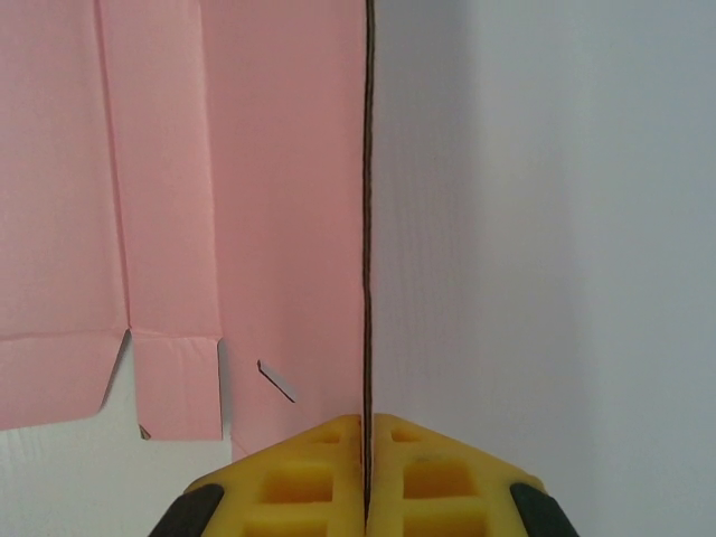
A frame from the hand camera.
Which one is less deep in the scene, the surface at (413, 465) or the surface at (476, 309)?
surface at (413, 465)
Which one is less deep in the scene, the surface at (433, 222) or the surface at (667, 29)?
surface at (433, 222)
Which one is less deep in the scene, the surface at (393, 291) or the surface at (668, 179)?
surface at (393, 291)
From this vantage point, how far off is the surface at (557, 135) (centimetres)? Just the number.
24.7
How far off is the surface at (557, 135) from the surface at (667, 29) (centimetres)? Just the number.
11.0
